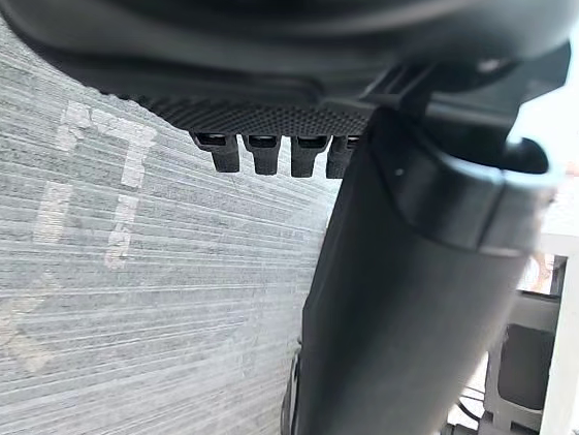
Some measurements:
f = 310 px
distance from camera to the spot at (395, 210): 4.2 cm
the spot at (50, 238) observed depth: 52.9 cm
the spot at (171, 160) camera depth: 68.4 cm
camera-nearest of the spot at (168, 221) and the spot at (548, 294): the spot at (168, 221)
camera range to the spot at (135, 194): 63.2 cm
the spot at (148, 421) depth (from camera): 68.3 cm
